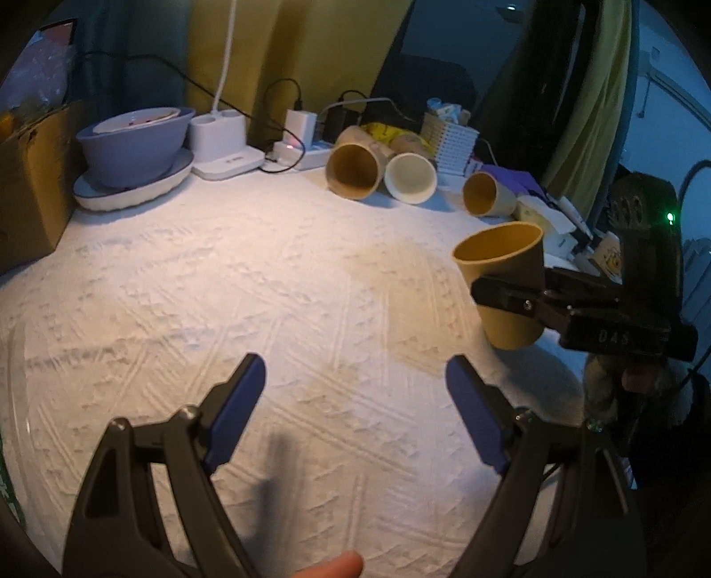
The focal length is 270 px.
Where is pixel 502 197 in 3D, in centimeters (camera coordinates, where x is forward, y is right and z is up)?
(36.4, 23.3, 14.2)

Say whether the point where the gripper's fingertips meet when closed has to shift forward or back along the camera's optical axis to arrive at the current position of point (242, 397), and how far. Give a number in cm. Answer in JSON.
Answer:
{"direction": "back", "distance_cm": 4.3}

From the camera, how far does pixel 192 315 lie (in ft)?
0.525

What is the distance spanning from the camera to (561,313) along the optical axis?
0.106m

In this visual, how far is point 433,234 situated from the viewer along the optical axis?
1.044 feet

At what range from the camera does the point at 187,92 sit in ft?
0.848

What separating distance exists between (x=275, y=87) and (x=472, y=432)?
474mm

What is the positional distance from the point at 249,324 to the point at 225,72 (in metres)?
0.334

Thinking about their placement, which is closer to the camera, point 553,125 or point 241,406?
point 241,406

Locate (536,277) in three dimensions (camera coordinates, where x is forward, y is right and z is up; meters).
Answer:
(0.151, 0.121, 0.007)

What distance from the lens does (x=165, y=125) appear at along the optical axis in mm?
202

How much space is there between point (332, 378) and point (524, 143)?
1225 millimetres

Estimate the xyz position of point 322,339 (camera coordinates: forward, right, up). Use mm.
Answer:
(177, -20, -33)

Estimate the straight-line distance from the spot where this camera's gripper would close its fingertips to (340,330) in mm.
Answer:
56

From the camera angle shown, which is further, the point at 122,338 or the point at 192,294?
the point at 192,294

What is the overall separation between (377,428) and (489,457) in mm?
82

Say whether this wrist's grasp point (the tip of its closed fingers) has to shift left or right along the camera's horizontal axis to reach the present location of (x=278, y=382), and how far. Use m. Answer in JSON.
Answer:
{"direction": "left", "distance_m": 0.043}

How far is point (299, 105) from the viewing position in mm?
347

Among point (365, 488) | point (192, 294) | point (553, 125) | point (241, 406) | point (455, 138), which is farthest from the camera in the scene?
point (553, 125)

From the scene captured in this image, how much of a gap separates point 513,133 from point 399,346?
1.179m

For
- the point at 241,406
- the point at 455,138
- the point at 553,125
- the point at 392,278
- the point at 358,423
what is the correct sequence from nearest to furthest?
1. the point at 241,406
2. the point at 358,423
3. the point at 392,278
4. the point at 455,138
5. the point at 553,125

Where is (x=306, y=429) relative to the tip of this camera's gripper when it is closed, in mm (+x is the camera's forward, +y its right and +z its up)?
(0, -25, -41)

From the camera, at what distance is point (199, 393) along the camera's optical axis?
0.126 m

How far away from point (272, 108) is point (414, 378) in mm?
427

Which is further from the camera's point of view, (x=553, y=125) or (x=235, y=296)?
(x=553, y=125)

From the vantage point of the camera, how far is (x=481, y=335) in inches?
8.46

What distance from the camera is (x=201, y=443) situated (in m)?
0.062
